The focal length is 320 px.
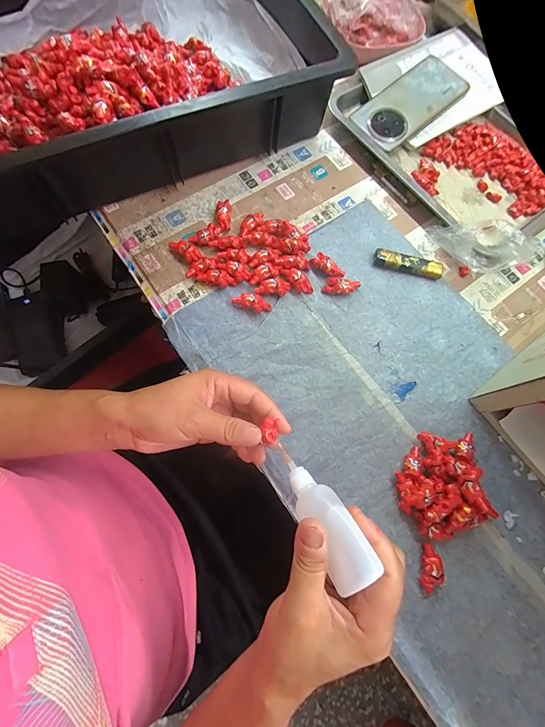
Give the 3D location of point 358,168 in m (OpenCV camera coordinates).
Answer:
(0.114, -0.256, 0.420)

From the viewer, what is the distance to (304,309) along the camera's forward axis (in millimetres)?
359

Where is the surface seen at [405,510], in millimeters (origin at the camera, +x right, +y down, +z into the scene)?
(125, 138, 299)

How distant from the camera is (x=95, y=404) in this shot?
262 mm

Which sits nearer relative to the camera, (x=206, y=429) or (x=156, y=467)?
(x=206, y=429)

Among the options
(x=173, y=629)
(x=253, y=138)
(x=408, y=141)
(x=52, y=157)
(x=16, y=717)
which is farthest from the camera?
(x=408, y=141)

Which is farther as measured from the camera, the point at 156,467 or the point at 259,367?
the point at 156,467

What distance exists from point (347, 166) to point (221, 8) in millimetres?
294

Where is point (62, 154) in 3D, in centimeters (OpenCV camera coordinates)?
(-18.8, -18.7, 28.6)

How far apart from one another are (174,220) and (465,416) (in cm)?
39.5

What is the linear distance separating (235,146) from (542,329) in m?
0.418

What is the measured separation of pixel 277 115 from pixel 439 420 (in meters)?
0.376

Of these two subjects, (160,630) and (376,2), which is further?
(376,2)

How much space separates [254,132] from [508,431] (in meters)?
0.433

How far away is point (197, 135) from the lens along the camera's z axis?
1.104 ft

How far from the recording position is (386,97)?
428 millimetres

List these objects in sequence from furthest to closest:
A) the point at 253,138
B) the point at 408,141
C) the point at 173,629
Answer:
the point at 408,141
the point at 253,138
the point at 173,629

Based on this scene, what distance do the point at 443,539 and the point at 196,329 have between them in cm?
31.3

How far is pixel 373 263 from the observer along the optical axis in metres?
0.379

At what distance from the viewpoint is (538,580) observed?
0.295m

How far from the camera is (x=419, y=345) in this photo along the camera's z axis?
1.163 ft

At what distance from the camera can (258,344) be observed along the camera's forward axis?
1.126 ft

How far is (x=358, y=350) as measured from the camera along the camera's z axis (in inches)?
13.73
